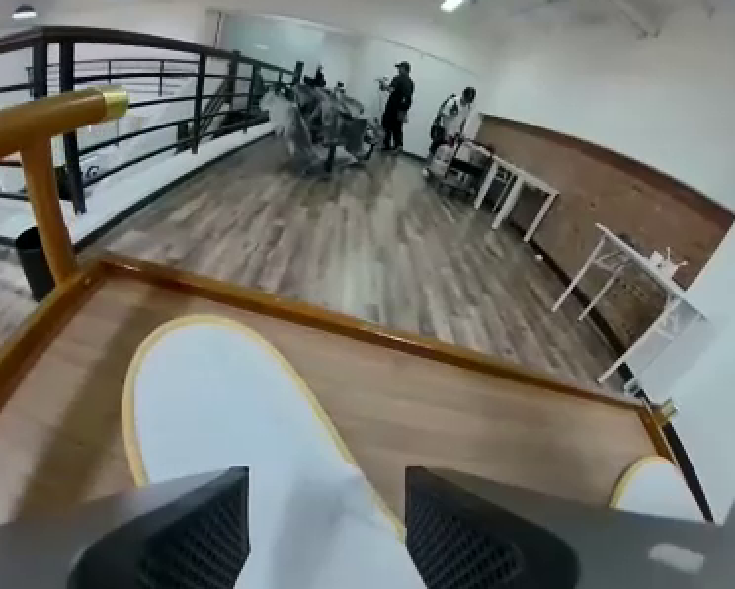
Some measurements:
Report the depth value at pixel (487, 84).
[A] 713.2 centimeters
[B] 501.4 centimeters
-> B
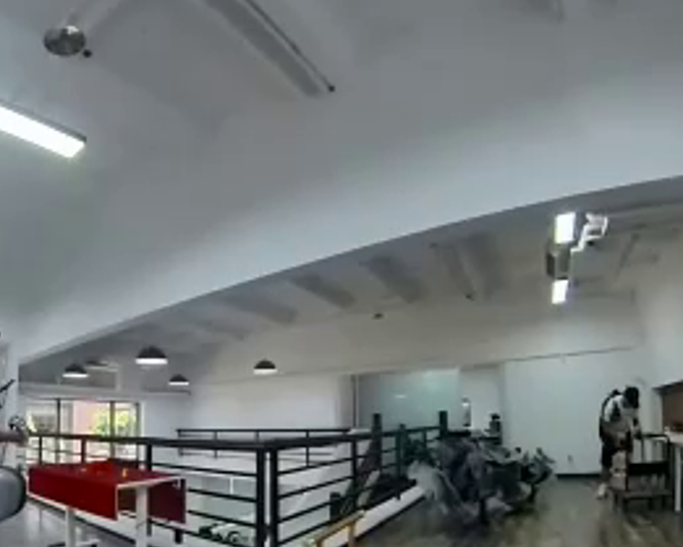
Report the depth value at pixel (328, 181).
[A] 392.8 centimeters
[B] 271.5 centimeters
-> B
